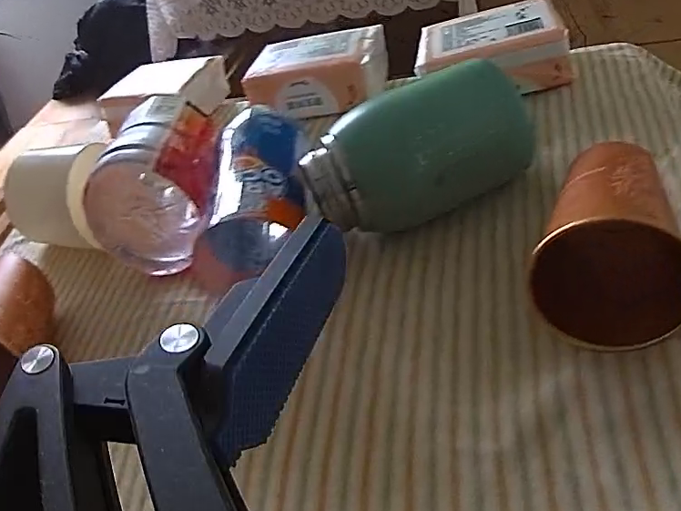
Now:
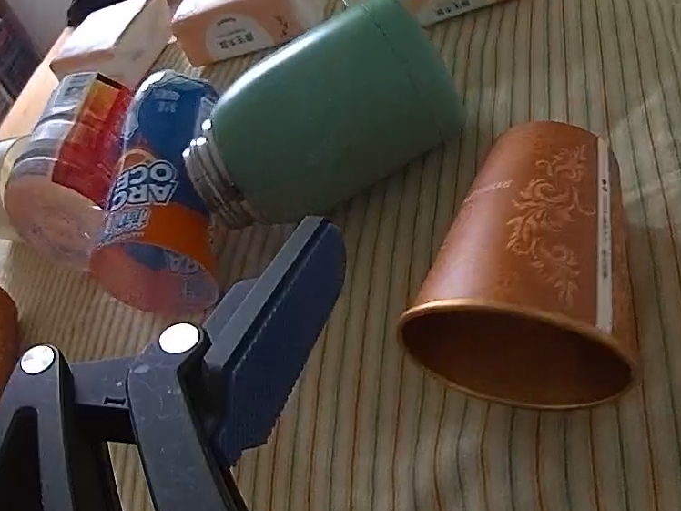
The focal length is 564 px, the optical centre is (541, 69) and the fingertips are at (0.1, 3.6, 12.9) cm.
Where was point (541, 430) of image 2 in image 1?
[624, 363]
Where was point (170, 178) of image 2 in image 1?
[282, 181]
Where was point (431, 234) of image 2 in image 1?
[508, 240]
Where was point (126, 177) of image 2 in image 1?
[238, 175]
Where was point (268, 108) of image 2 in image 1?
[385, 129]
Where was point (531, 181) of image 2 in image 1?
[619, 167]
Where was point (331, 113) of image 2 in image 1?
[442, 136]
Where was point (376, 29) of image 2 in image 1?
[479, 79]
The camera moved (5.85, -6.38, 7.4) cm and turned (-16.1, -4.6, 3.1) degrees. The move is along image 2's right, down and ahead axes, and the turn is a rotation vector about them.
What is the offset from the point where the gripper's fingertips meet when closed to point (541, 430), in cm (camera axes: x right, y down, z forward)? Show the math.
Match in image 1: (624, 363)
Lens distortion: too large to triangulate
Estimated depth ≈ 16.3 cm
Right of the camera ≈ 0.0 cm
Down from the camera ≈ 12.2 cm
Offset = (right, down, depth) - fingertips = (0.0, 12.2, 16.3) - (0.1, 3.6, 12.9) = (-0.1, 8.6, 3.4) cm
Is that point where the fingertips would close? no
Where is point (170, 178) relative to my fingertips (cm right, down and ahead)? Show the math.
Match in image 1: (282, 181)
Lens distortion: too large to triangulate
Estimated depth ≈ 21.9 cm
Right of the camera ≈ -17.4 cm
Down from the camera ≈ 5.1 cm
Offset = (right, down, depth) - fingertips = (-17.4, 5.1, 21.9) - (0.1, 3.6, 12.9) = (-17.5, 1.5, 9.0) cm
Is that point where the fingertips would close? no
